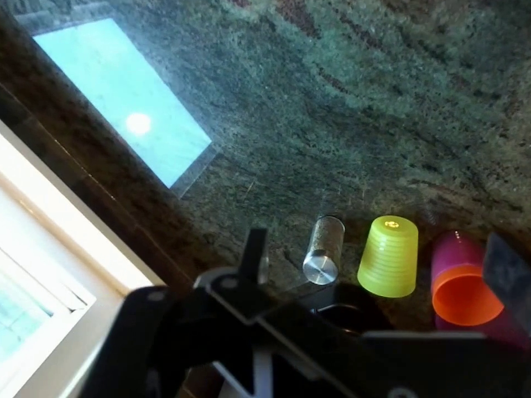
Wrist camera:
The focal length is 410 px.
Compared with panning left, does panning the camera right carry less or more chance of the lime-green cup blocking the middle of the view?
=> More.
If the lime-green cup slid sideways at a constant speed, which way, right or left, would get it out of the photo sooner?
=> Right.
